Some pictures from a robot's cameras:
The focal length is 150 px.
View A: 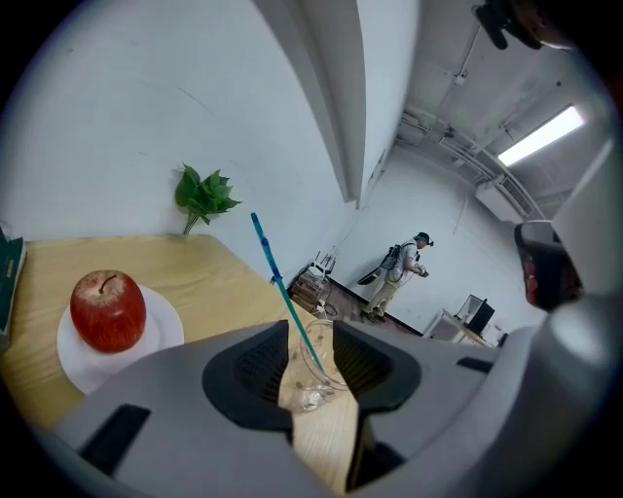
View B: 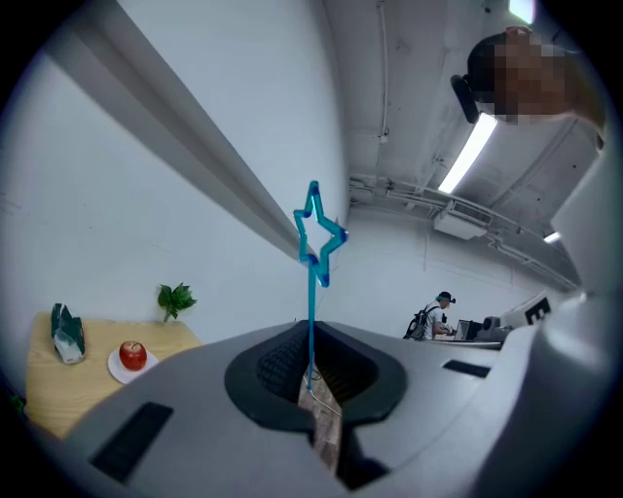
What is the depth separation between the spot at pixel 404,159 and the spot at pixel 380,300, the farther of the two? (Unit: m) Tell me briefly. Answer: 0.69 metres, approximately.
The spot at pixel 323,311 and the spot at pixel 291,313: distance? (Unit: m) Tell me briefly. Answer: Estimated: 1.03 metres.
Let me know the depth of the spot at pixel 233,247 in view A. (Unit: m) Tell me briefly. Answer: Estimated at 0.58 metres.
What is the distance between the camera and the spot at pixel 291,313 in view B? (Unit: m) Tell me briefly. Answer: Roughly 2.01 metres from the viewpoint.
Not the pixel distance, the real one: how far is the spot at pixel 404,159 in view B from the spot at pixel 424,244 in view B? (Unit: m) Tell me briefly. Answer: About 1.87 metres.
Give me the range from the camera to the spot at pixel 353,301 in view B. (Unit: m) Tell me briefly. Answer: 2.77 metres.
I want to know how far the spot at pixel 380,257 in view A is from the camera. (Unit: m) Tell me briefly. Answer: 2.68 metres.
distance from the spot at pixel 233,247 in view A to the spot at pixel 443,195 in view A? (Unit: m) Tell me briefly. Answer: Best guess: 3.55 metres.
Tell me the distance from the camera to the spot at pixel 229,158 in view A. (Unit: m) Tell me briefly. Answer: About 0.34 metres.
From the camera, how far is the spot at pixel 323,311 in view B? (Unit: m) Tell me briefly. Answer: 2.84 metres.
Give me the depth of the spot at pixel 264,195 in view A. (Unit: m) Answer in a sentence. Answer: Its depth is about 0.57 metres.
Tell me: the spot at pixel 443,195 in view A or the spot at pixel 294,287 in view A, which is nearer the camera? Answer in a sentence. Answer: The spot at pixel 294,287 in view A is nearer the lens.
